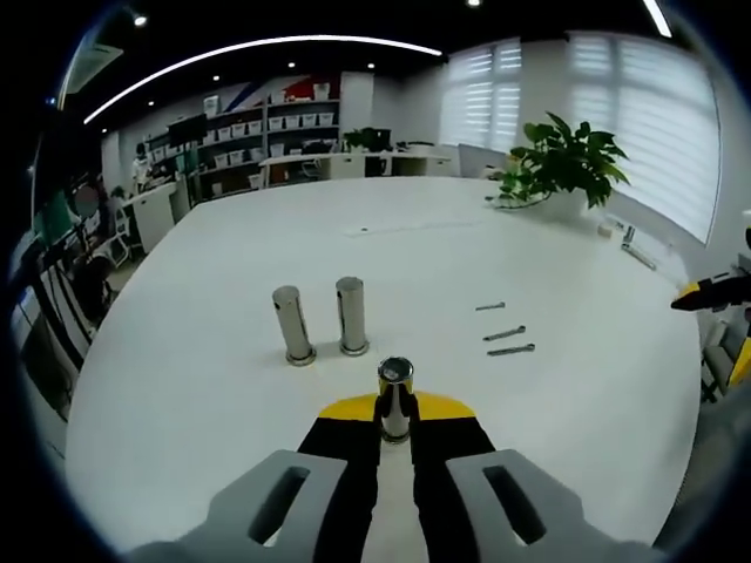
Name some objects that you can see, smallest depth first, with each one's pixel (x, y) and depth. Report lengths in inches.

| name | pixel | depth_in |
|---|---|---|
| green potted plant | [569, 165] | 20.7 |
| white storage bin | [237, 130] | 136.4 |
| white storage bin | [254, 127] | 140.7 |
| white storage bin | [322, 90] | 145.0 |
| white storage bin | [236, 156] | 146.3 |
| white storage bin | [291, 122] | 149.7 |
| white storage bin | [309, 120] | 153.8 |
| white storage bin | [325, 119] | 158.0 |

